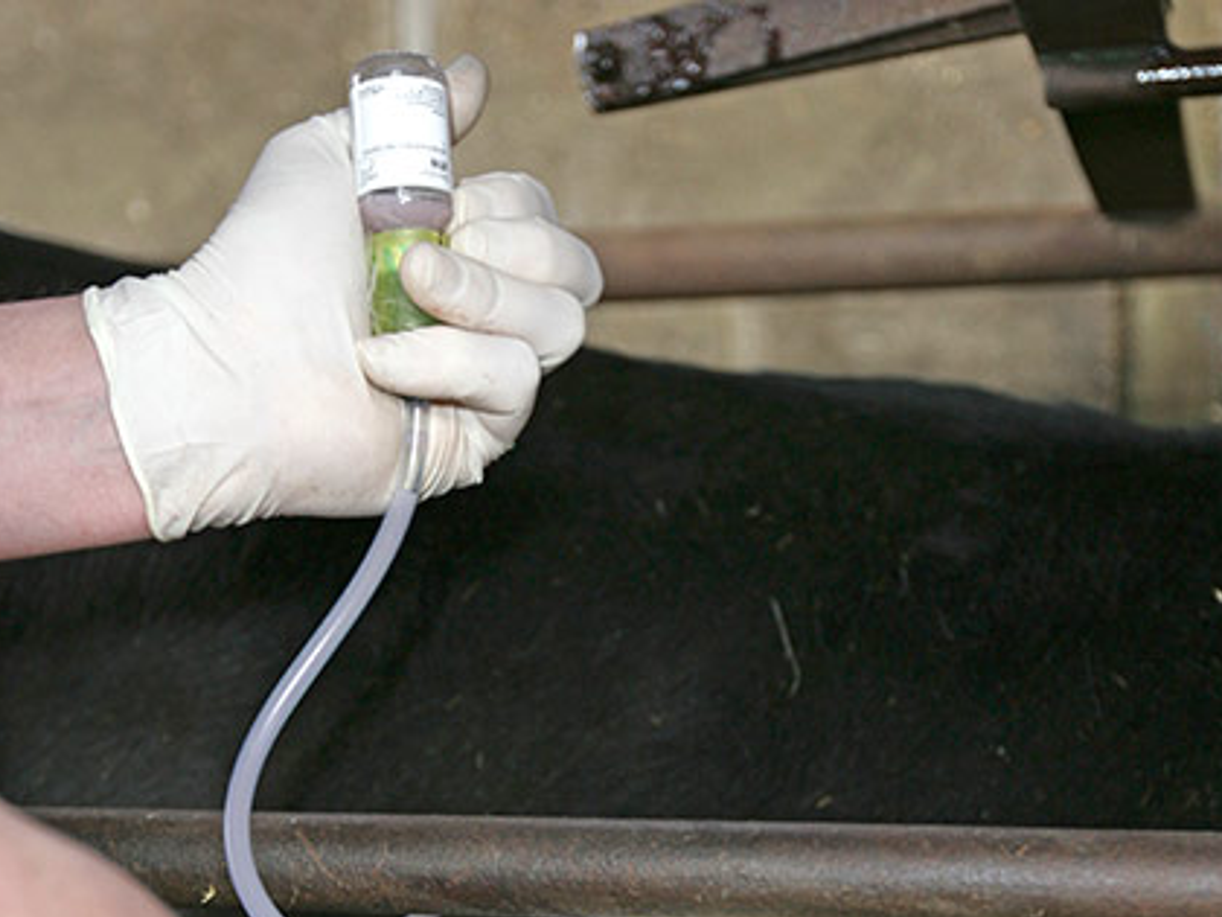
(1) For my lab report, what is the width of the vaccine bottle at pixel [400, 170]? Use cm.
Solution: Probably around 3.2 cm.
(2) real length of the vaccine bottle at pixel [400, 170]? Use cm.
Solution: Looks like 9.3 cm.
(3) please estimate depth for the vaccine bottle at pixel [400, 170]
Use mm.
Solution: I'd estimate 989 mm.
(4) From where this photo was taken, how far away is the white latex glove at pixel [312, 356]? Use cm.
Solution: About 105.3 cm.
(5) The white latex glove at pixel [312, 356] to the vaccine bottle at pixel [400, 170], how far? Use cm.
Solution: The distance is about 9.1 cm.
